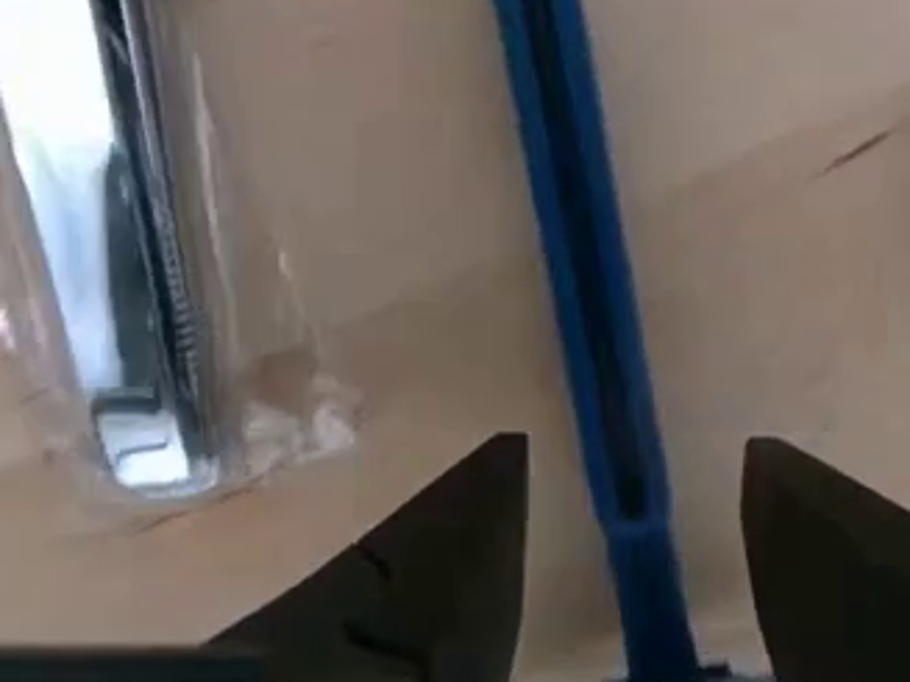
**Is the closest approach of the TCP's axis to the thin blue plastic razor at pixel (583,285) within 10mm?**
No.

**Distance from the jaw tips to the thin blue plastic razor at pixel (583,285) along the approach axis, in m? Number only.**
0.009

